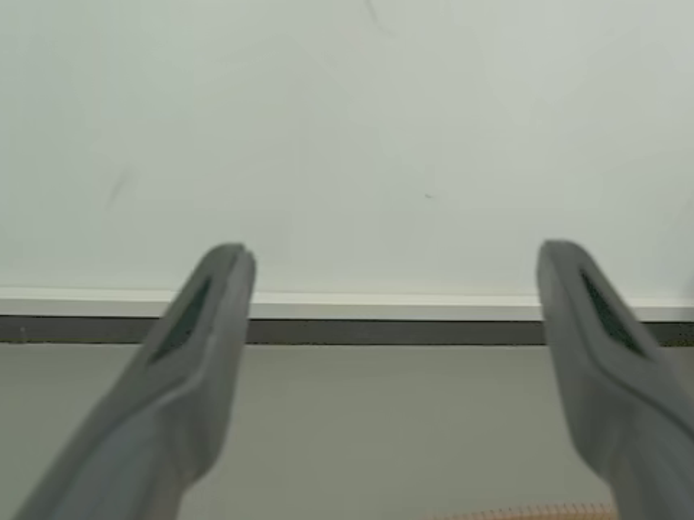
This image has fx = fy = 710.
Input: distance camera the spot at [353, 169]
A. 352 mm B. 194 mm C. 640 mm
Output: C.
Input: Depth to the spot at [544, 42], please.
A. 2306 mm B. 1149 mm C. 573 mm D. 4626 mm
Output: C.
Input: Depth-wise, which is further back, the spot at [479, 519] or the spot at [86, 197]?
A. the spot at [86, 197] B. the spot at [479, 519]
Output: A.
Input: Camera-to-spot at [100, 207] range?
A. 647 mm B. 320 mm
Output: A.
